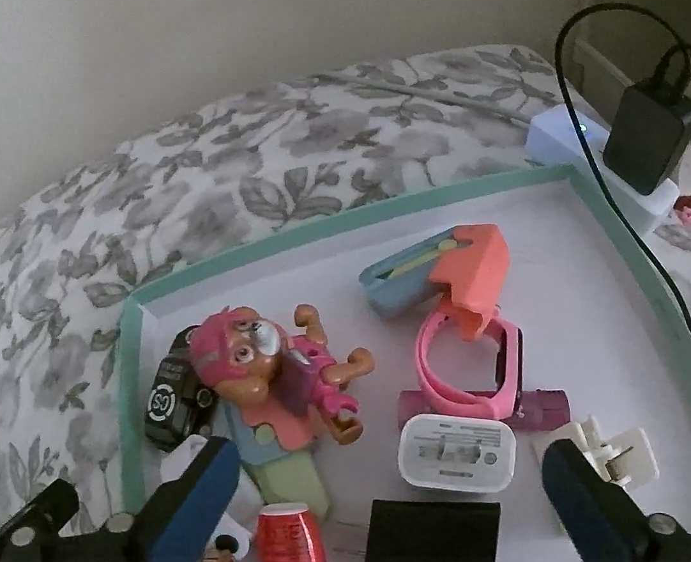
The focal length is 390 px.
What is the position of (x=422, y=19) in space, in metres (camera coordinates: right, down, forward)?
(0.079, -0.312, 0.383)

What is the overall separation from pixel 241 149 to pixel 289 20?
0.186m

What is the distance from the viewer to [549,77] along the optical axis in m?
0.329

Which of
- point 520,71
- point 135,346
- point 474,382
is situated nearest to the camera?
point 474,382

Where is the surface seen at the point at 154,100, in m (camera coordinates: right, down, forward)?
(-0.244, -0.231, 0.417)

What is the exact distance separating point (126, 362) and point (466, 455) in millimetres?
187

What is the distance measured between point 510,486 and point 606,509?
0.338 ft

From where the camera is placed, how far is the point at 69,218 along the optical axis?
0.354m

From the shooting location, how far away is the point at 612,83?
337mm

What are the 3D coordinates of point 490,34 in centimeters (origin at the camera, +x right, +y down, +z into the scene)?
(16.7, -31.3, 39.6)

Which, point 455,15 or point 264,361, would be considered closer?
point 264,361

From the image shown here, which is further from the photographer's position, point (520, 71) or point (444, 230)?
point (520, 71)

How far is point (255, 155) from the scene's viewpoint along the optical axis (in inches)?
12.57

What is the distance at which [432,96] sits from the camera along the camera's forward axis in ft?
1.068

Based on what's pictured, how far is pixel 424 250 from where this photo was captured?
0.672 ft

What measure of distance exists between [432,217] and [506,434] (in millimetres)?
140

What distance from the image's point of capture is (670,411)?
0.144m

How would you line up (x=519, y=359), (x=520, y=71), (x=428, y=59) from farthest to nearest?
(x=428, y=59) → (x=520, y=71) → (x=519, y=359)

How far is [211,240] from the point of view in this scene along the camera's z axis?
0.895ft

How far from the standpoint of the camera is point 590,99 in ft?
1.338

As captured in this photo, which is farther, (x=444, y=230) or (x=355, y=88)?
(x=355, y=88)

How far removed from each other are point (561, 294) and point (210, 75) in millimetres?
439

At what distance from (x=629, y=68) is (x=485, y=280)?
38.9 cm
